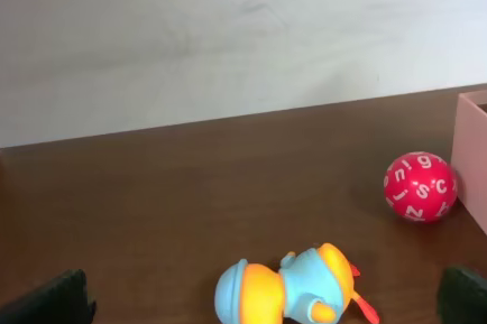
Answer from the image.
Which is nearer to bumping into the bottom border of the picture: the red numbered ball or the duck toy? the duck toy
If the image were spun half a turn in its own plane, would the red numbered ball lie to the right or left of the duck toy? left
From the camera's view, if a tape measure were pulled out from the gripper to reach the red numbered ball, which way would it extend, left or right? right
